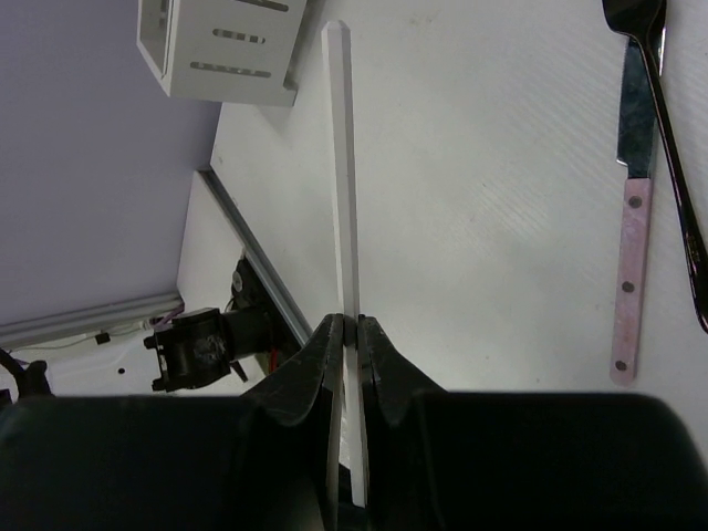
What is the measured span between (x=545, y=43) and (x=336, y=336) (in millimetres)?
234

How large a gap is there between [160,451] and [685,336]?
0.885ft

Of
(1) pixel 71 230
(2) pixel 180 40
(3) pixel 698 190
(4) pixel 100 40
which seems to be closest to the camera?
(3) pixel 698 190

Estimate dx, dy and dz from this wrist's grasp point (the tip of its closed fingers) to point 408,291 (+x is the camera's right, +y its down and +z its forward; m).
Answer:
(0.050, 0.003, 0.225)

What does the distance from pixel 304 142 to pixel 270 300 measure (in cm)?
20.3

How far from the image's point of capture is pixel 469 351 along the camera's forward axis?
33.4 cm

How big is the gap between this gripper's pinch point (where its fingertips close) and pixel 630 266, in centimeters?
17.7

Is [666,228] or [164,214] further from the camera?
[164,214]

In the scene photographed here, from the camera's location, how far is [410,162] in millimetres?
350

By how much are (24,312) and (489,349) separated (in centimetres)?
74.7

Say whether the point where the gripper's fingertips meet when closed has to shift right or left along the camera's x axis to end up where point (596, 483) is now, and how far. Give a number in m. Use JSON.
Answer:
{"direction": "right", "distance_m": 0.017}

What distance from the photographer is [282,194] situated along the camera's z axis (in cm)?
50.9

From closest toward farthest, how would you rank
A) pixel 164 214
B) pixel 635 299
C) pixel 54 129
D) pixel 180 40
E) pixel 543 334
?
pixel 635 299 < pixel 543 334 < pixel 180 40 < pixel 54 129 < pixel 164 214

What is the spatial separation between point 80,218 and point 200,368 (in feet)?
1.11

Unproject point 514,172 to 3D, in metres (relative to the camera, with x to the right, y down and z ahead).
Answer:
(0.107, -0.060, 0.283)

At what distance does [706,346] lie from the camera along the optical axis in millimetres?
218

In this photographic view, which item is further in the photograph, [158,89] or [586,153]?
[158,89]

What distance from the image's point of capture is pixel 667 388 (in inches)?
9.19

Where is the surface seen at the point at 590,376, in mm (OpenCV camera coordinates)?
(147, 69, 265)

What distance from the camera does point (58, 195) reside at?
59.8 centimetres

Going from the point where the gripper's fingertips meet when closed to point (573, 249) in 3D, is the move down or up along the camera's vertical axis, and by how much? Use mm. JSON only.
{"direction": "up", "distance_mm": 29}

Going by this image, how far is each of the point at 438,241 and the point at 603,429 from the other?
0.31m

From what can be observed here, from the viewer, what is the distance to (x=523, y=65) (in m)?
0.27

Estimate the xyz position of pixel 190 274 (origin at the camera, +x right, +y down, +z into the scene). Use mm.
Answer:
(-288, 20, 787)

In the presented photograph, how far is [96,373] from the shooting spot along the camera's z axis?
44.4 centimetres

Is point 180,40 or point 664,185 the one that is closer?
point 664,185

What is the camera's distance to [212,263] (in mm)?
696
